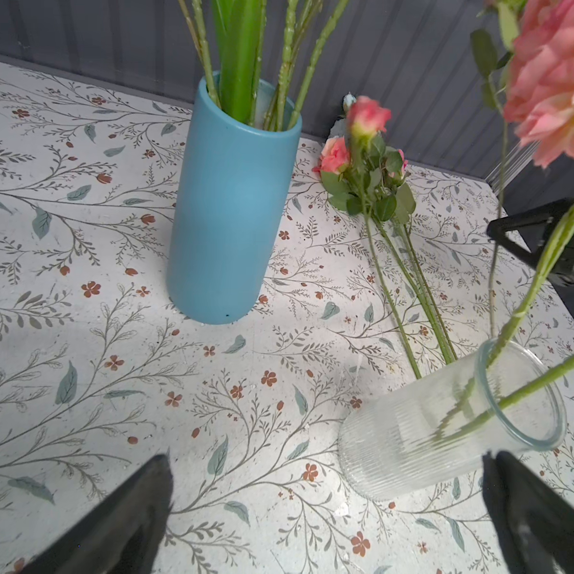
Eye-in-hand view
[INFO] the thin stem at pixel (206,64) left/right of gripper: left
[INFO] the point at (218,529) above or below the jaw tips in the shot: below
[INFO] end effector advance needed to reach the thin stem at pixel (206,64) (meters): 0.178
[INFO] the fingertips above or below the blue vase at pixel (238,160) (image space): below
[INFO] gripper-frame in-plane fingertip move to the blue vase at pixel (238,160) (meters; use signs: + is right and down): [-0.057, -0.063]
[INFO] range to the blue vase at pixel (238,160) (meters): 0.212
